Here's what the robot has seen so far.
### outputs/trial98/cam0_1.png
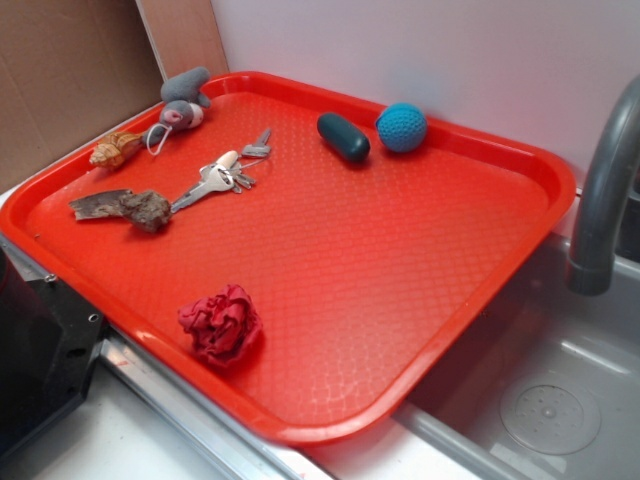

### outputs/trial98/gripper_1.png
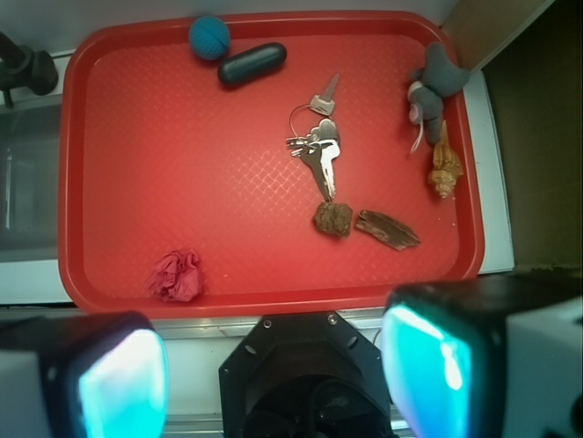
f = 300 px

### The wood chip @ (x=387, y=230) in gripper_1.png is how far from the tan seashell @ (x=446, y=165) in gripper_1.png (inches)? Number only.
3.3

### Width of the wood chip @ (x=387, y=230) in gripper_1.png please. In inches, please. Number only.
1.0

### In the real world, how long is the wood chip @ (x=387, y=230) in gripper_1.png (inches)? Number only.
2.6

